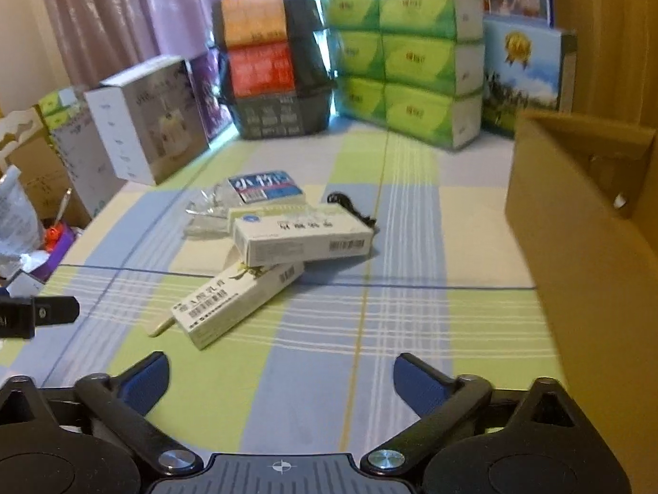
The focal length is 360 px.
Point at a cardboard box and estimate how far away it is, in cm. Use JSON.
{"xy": [145, 113], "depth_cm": 47.9}
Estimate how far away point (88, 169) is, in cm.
110.1
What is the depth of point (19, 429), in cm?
5.4
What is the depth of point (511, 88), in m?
0.417
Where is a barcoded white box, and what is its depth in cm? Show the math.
Location: (240, 290)
Edge pixels: (183, 330), (272, 266)
Span in pixels = sqrt((272 - 183)^2 + (330 - 266)^2) = 110 px
Physical span ≈ 9.6 cm
Distance = focal length * physical span / span in pixels = 360 * 9.6 / 110 = 31.4 cm
